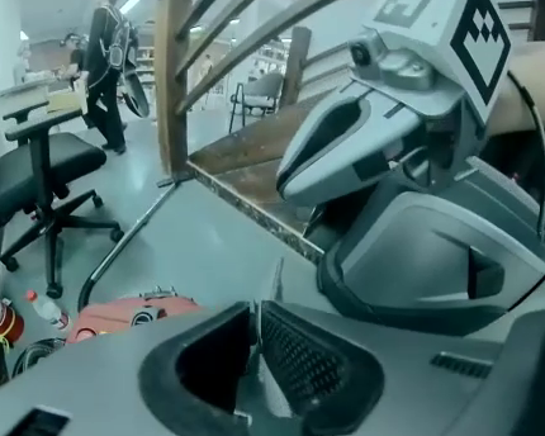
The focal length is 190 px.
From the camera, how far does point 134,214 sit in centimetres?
98.1

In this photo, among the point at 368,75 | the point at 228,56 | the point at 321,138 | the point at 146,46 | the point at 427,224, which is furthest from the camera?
the point at 146,46

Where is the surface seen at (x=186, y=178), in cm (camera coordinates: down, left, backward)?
(-30.1, 64.3, -133.8)

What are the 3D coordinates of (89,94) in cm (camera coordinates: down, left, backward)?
(-106.1, 155.1, -102.8)

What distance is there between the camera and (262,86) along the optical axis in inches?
70.51

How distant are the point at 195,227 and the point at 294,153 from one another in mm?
985

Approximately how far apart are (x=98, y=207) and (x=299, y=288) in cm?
130.1

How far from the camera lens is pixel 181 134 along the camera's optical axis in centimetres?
118.0

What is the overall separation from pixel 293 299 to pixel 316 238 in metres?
0.41

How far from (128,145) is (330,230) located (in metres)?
2.10

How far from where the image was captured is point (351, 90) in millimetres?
135

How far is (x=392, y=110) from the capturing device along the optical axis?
98 millimetres

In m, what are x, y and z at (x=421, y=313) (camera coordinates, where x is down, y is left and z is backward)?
(0.323, -0.505, -0.534)

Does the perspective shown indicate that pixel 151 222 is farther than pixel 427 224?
Yes

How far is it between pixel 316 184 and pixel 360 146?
37 mm

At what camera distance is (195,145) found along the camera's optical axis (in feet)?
6.47

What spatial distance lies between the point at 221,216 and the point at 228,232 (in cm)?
14.6

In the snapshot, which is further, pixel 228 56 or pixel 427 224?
pixel 228 56

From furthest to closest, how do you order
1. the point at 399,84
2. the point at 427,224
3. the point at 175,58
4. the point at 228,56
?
1. the point at 175,58
2. the point at 228,56
3. the point at 427,224
4. the point at 399,84

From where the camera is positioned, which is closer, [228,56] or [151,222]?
[228,56]

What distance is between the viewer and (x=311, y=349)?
6.5 centimetres

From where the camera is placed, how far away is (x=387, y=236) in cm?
57.5

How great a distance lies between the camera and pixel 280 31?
19.79 inches
